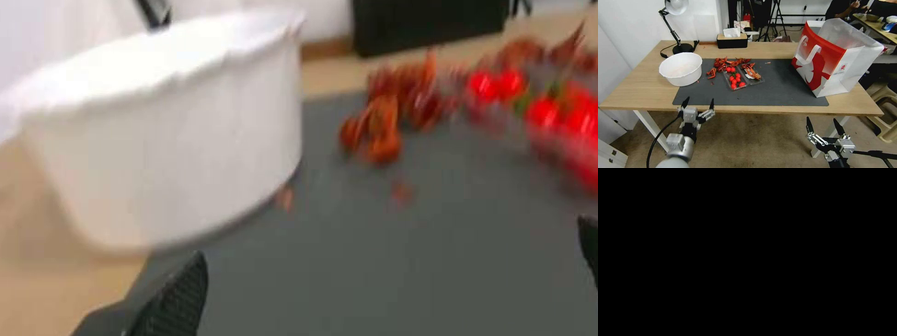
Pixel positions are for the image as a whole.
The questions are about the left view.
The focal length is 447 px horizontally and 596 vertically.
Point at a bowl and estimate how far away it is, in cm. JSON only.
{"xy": [160, 123], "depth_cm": 26.5}
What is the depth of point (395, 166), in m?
0.355
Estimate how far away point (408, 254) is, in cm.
26.2
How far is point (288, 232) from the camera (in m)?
0.303
